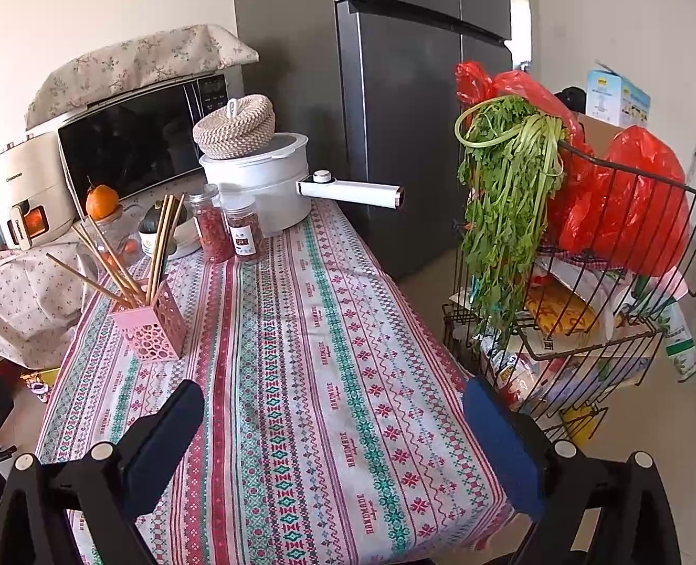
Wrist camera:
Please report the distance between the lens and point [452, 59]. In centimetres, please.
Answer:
73.8 cm
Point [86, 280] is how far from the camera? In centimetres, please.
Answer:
31.4 cm
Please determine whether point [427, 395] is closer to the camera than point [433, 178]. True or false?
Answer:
true
